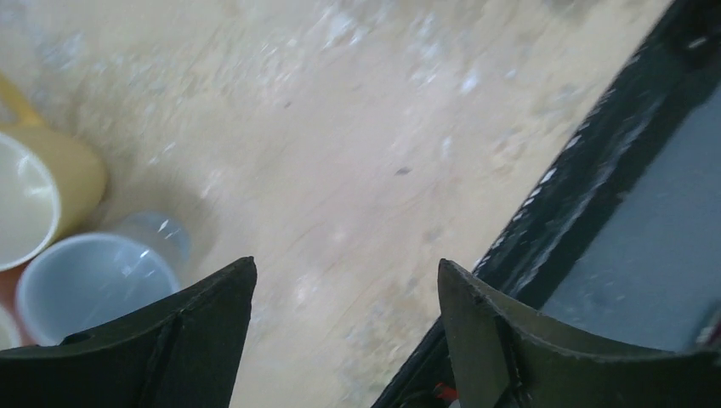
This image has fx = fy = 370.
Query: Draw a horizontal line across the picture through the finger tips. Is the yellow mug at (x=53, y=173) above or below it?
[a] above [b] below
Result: [a] above
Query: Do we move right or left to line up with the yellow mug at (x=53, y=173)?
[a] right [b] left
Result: [b] left
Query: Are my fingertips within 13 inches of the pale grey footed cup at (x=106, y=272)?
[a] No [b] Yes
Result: [b] Yes
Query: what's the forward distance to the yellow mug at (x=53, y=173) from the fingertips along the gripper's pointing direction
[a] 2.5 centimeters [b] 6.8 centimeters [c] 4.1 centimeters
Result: [b] 6.8 centimeters
